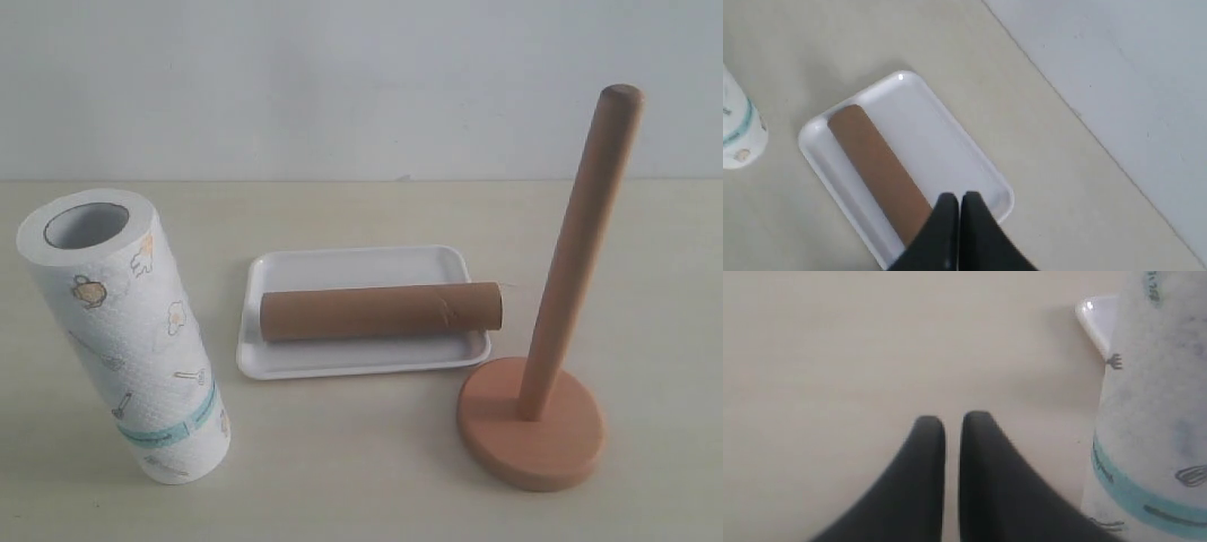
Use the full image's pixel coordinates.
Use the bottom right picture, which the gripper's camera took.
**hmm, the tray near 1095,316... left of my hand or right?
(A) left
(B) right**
B

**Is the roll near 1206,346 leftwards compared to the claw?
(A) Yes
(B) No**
B

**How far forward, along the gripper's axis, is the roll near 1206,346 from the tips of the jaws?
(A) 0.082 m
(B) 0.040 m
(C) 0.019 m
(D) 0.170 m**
A

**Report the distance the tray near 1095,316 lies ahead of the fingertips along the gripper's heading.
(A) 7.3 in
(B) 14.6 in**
B

